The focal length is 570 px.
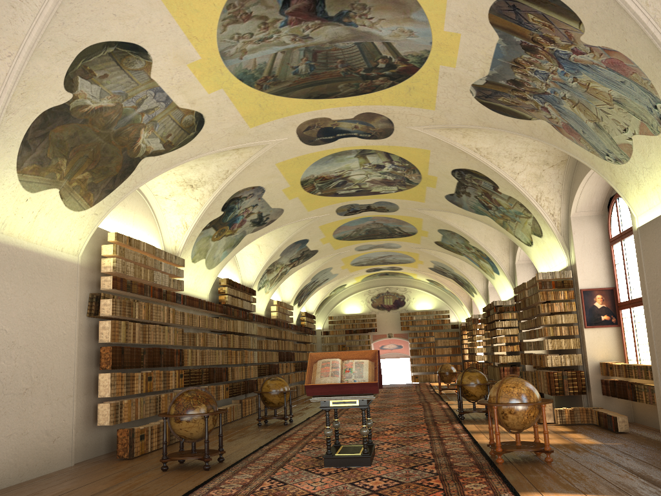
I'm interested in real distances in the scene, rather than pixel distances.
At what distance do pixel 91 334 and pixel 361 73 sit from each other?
795cm

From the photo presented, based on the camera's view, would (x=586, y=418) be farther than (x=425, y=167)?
No

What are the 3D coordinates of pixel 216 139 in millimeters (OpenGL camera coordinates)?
(-2611, 2755, -13118)

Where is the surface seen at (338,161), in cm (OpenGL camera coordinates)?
(23, 284, -1663)

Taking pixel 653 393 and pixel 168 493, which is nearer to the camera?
pixel 168 493

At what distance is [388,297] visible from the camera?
134 ft

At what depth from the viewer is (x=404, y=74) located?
11401 millimetres

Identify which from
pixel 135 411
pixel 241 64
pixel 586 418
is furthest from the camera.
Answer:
pixel 586 418

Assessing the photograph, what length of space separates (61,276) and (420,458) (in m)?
7.71

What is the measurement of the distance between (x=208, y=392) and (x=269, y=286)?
1557cm

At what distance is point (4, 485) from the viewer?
9.37 meters

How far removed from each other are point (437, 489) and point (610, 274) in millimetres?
9340

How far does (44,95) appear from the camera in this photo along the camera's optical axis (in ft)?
29.4

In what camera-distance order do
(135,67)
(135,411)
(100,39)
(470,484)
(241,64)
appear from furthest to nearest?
(135,411)
(241,64)
(135,67)
(100,39)
(470,484)

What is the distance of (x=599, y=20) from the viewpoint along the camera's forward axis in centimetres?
782

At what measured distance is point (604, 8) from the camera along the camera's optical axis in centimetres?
758

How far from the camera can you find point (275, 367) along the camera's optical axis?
26612 millimetres

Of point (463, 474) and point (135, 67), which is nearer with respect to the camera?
point (463, 474)

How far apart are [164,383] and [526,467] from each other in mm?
9020

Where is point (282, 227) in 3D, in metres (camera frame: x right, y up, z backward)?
(-1.87, 1.26, -22.26)

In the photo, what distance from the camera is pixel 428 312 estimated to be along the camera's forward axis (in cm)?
3960

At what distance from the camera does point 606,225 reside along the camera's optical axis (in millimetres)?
14856

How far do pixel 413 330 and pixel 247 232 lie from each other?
76.2ft
